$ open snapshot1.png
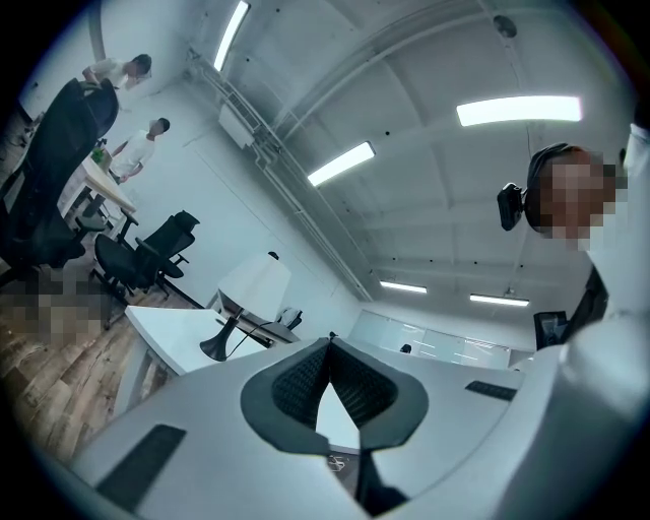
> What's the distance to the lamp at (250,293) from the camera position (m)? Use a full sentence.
The lamp at (250,293) has a depth from the camera of 0.40 m.
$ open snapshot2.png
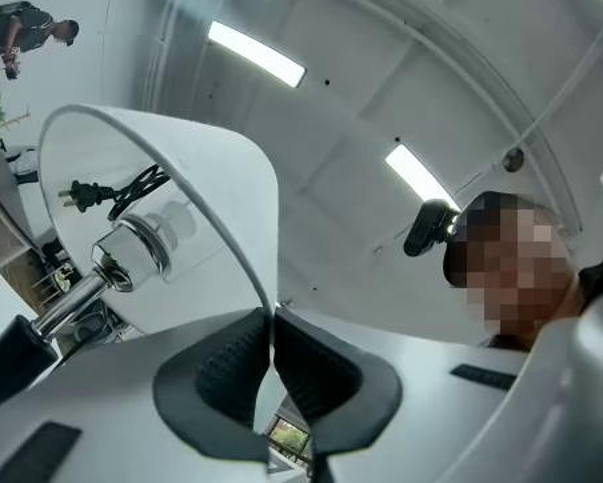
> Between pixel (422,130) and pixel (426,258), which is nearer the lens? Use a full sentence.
When pixel (426,258) and pixel (422,130) are compared by distance to the camera, the closer is pixel (422,130).
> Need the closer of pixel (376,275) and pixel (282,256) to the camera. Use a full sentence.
Weighing pixel (376,275) against pixel (282,256) for camera distance, the nearer is pixel (376,275).
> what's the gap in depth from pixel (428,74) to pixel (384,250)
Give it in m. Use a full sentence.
The distance from the camera to pixel (384,250) exceeds that to pixel (428,74) by 1.63 m.
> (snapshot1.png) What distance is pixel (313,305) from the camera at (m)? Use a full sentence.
Measured from the camera, pixel (313,305) is 4.10 m away.
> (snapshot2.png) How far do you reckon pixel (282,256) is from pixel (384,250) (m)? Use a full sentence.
The distance of pixel (282,256) from pixel (384,250) is about 2.04 m.
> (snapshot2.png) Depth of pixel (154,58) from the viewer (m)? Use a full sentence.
The scene depth at pixel (154,58) is 1.56 m.
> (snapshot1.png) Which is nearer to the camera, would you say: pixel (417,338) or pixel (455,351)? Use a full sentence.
Weighing pixel (417,338) against pixel (455,351) for camera distance, the nearer is pixel (455,351).
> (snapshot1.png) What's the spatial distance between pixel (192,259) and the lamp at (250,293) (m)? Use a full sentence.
Pixel (192,259) and the lamp at (250,293) sit about 3.03 m from each other.
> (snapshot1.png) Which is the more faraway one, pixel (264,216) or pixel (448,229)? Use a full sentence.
Between pixel (264,216) and pixel (448,229), the object deeper in the scene is pixel (264,216).
